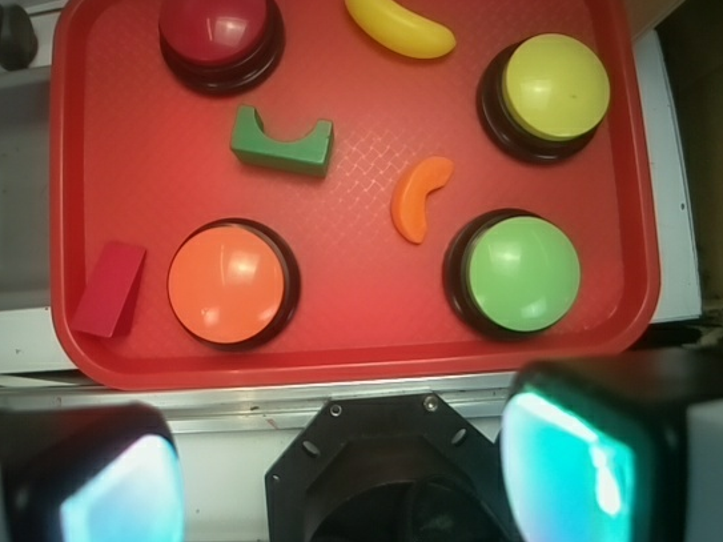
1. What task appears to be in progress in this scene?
A gripper appears to be positioned to press buttons or handle small pieces on a tray, although the exact task is not certain.
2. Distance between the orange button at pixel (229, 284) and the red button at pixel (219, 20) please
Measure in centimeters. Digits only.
16.7
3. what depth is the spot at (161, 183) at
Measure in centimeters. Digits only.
29.5
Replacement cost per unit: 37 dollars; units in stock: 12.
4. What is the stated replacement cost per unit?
37 dollars per unit.
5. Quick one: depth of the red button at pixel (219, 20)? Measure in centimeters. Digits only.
26.9
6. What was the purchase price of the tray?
The purchase price of the tray cannot be determined from the photograph.
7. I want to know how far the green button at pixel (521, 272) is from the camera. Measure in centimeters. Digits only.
26.4
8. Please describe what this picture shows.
The picture shows a red tray holding four round buttons with dark bases, in red, yellow, orange and green, together with several small colored pieces, while parts of a gripper are visible along the lower edge.
